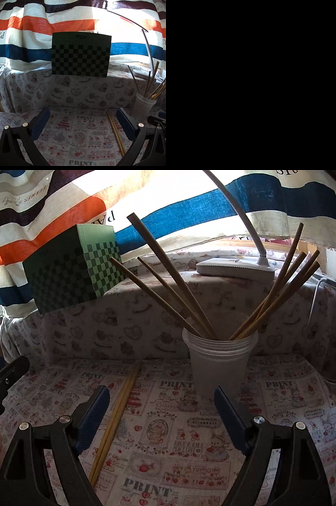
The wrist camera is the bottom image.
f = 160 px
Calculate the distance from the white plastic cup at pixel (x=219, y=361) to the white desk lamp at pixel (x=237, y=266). About 5.6 in.
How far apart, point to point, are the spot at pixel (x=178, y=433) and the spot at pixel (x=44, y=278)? About 13.5 in.
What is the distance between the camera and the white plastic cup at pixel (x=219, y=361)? About 6.6 in.
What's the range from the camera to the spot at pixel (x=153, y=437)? About 6.8 in.
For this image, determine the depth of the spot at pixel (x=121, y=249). About 12.7 in.
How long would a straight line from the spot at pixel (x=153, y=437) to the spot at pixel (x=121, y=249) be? About 14.9 in.
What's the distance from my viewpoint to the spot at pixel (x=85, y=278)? About 8.4 in.
